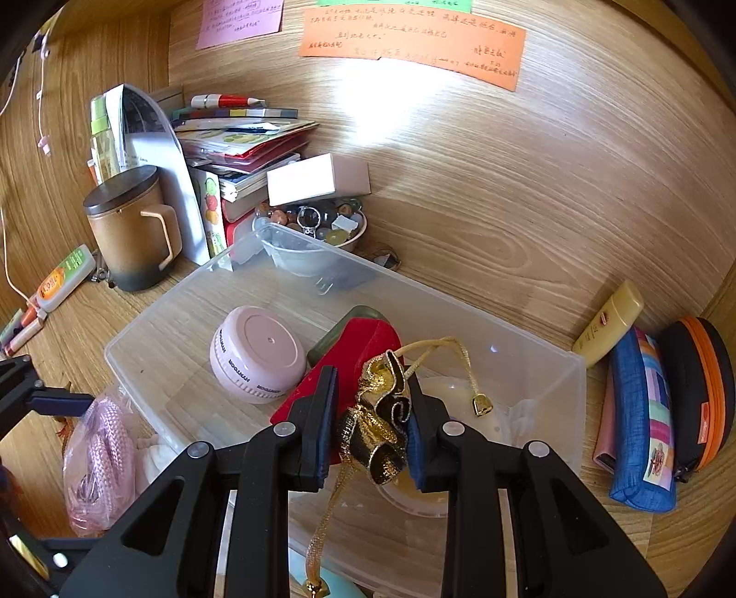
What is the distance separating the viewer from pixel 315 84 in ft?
0.730

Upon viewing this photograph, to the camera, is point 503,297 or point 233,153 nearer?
point 233,153

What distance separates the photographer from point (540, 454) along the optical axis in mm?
61

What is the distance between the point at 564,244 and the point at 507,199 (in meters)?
0.073

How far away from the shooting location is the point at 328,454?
7.6 cm

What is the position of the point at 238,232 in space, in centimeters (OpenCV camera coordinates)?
(-12.0, -7.1, 24.9)

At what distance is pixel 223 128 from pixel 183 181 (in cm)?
6.4

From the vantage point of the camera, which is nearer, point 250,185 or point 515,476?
point 515,476

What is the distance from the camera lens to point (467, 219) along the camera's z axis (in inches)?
10.02

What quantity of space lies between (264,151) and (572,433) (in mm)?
303

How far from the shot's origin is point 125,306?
22.7cm

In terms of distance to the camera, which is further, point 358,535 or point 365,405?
point 358,535

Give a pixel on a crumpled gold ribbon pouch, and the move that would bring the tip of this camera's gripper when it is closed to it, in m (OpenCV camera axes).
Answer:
(379, 428), offset (0.004, 0.004, -0.040)

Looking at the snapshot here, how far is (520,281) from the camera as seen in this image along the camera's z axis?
265 mm

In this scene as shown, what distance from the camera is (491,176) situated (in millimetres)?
218

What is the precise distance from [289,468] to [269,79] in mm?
352

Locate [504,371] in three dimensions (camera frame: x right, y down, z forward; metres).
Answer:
(0.103, 0.047, 0.185)

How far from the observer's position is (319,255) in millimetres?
210
